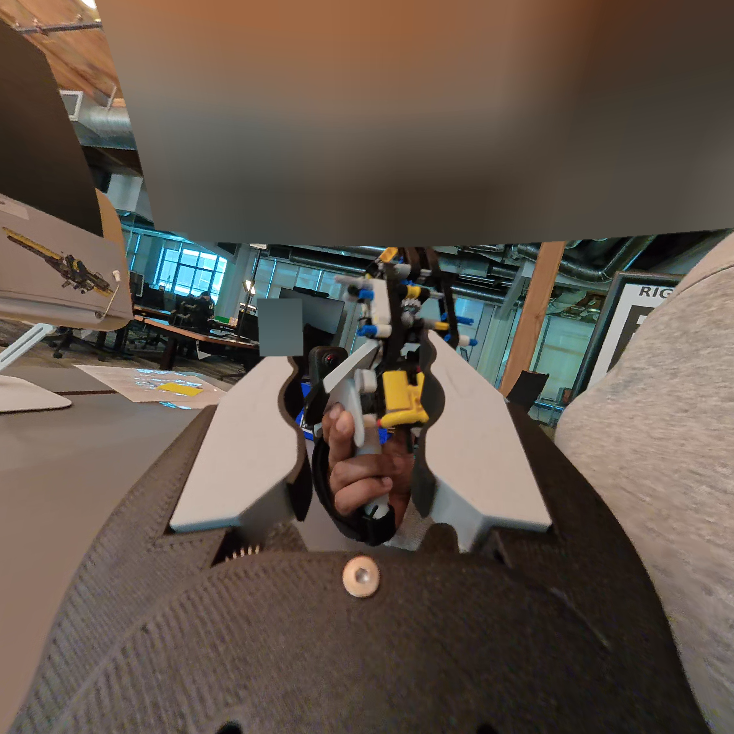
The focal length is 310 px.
Camera-to-pixel (599, 322) range? Roughly is fine.
68 centimetres.
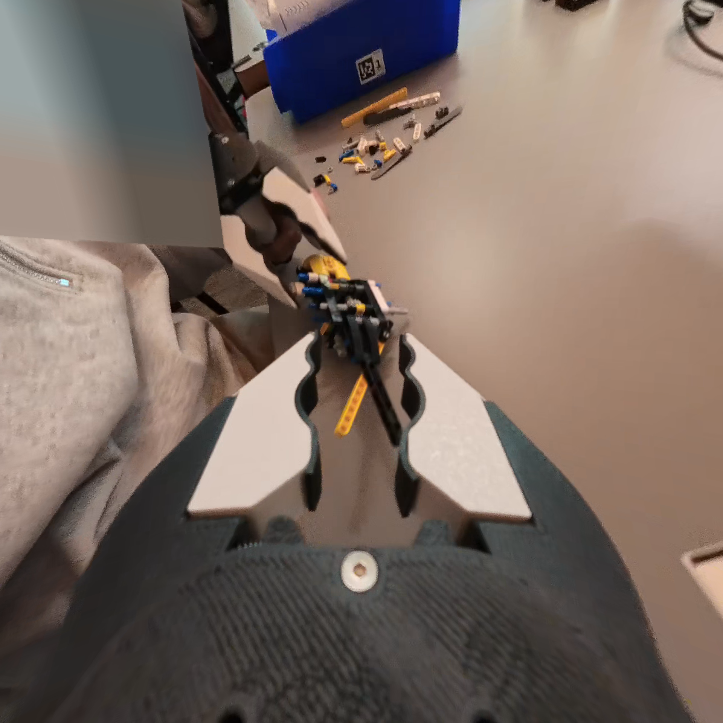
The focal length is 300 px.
Camera-to-pixel (572, 384) range? Roughly is fine.
22 centimetres.
